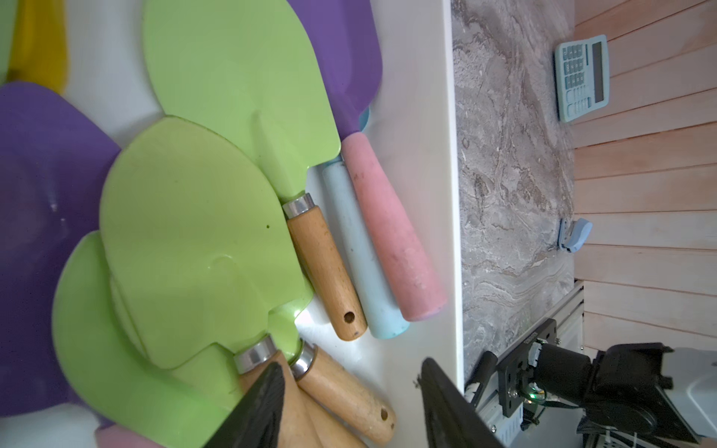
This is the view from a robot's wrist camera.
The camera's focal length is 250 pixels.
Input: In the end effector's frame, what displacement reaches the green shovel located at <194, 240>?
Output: 7.0cm to the left, then 3.4cm up, then 3.4cm forward.
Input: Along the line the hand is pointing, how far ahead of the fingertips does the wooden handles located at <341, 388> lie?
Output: Approx. 3.1cm.
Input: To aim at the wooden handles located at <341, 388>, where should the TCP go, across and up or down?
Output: 0.6cm to the left, then 5.9cm down.
